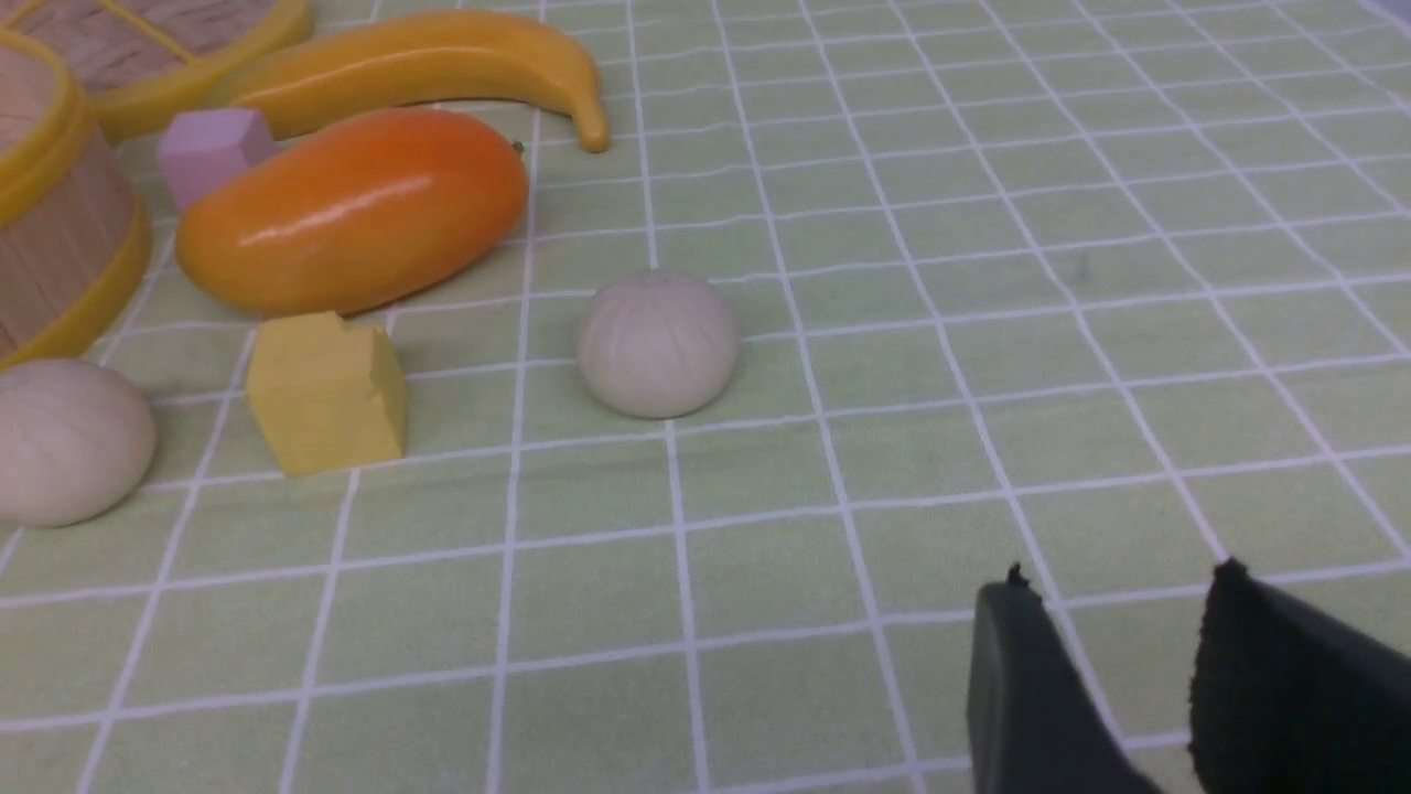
1. I'm curious how wide the yellow cube at pixel [325, 384] is. [millimetres] Spell it out.
forty-five millimetres
2. Need depth of the yellow cube at pixel [325, 384] from the camera. [millimetres] Spell it out.
two hundred ninety millimetres
